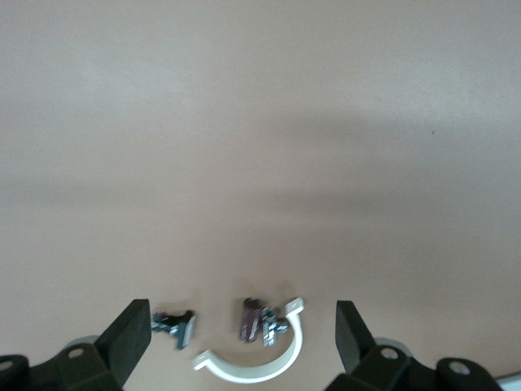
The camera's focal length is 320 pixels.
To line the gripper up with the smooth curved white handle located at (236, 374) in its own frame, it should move 33 mm to the left and 248 mm down.
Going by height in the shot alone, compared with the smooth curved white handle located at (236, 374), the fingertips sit higher.
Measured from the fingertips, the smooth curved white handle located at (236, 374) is 405 mm away.
